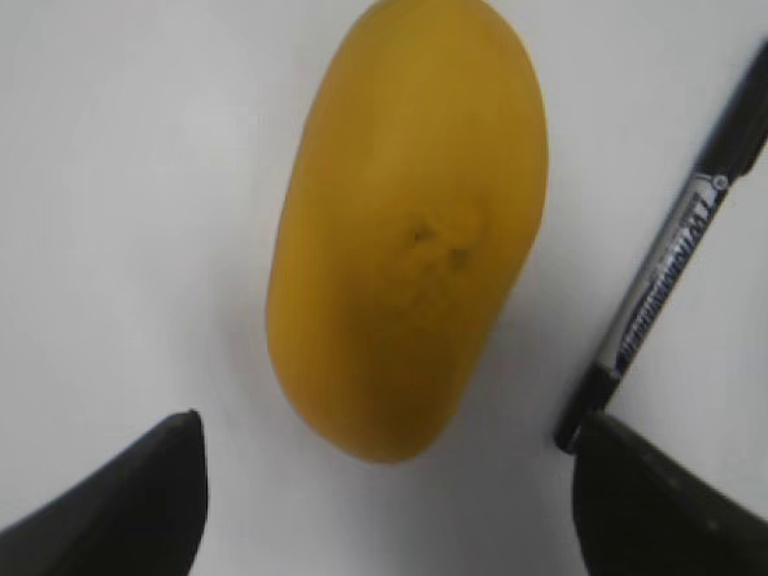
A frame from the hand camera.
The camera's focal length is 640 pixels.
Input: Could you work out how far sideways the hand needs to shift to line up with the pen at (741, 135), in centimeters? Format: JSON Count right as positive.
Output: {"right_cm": 10.3}
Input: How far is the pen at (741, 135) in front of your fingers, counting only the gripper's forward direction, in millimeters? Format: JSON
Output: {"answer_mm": 91}
